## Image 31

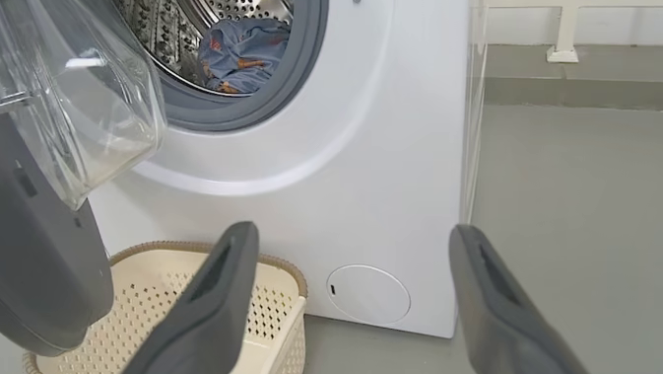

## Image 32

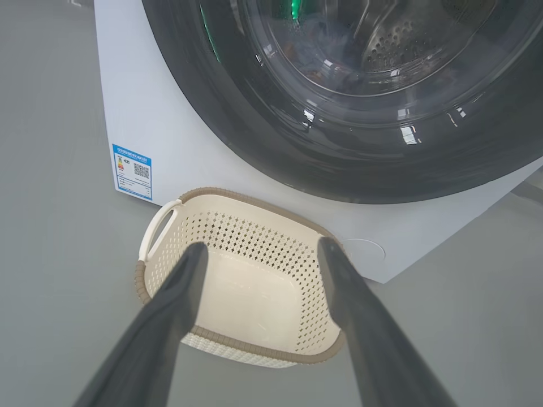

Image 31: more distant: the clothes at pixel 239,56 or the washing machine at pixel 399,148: the clothes
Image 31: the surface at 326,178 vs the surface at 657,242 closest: the surface at 326,178
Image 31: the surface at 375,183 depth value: 0.479 m
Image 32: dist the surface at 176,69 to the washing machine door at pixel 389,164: 0.275 m
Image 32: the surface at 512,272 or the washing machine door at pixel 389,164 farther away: the surface at 512,272
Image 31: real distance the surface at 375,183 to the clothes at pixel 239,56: 0.270 m
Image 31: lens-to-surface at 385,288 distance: 0.550 m
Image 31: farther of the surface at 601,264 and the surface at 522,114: the surface at 522,114
